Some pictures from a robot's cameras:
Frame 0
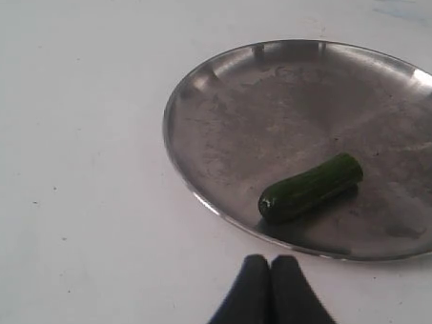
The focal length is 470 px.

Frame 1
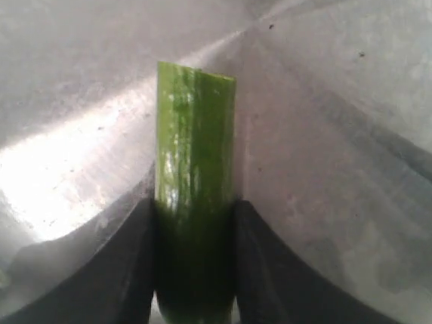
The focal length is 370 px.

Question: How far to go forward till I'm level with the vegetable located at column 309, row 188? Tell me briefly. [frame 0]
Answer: 187 millimetres or so.

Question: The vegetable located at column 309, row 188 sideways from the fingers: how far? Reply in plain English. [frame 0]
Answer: For the vegetable located at column 309, row 188: 29 millimetres to the right.

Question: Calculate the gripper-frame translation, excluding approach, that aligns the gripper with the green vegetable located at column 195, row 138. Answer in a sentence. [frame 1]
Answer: Adjust 0 millimetres to the right and 33 millimetres up.

